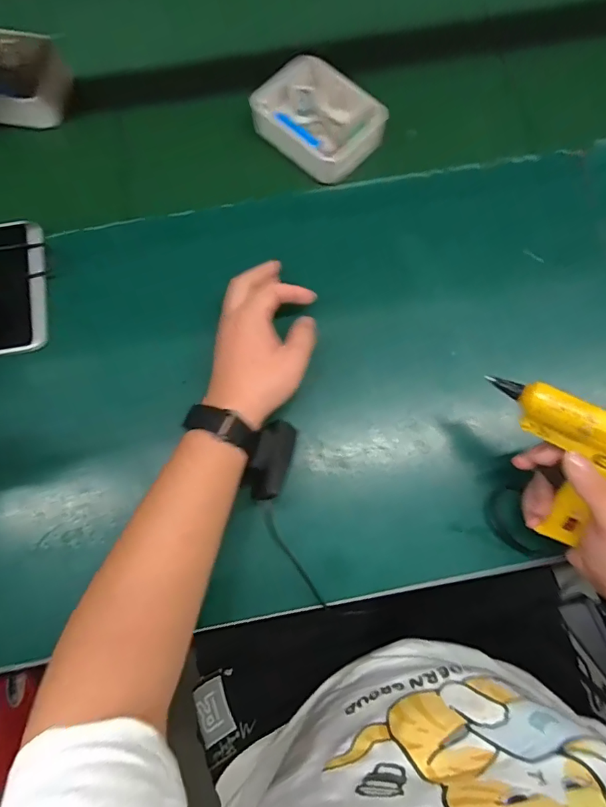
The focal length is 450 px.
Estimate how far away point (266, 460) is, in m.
0.382
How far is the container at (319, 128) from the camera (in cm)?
52.6
